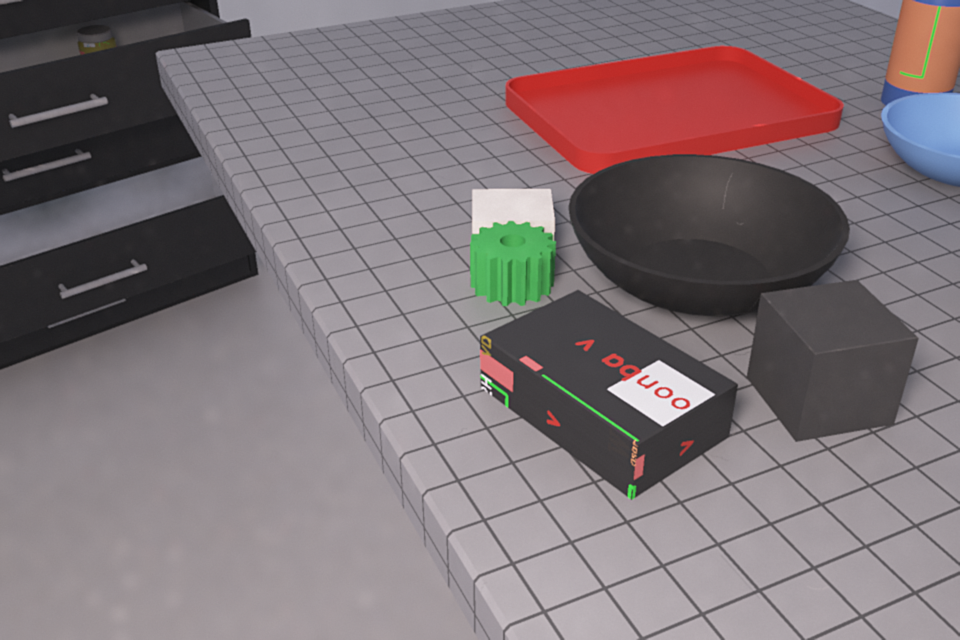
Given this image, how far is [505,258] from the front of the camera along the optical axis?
463 millimetres

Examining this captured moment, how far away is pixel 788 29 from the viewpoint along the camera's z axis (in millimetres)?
801

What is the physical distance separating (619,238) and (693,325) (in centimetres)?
6.9

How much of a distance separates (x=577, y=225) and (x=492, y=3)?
0.464m

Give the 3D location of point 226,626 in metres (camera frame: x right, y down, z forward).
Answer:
(-0.352, 0.425, 1.409)

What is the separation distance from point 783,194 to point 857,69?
0.916ft

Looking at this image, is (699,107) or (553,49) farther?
(553,49)

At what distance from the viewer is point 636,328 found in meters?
0.408

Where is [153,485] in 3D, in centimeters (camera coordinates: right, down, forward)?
(-52.9, 26.8, 164.4)

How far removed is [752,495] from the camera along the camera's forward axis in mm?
368

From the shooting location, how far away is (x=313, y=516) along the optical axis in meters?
1.584

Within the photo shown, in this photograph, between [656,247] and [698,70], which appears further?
[698,70]

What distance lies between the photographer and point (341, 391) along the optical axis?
456mm

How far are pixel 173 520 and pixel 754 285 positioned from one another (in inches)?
52.83

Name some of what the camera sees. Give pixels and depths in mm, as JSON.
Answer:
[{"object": "gear", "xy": [512, 263], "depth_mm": 464}, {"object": "box", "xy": [607, 390], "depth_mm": 375}]

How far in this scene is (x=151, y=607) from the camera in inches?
56.58

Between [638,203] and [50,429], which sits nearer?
[638,203]

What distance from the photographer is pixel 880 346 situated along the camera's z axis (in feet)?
1.226
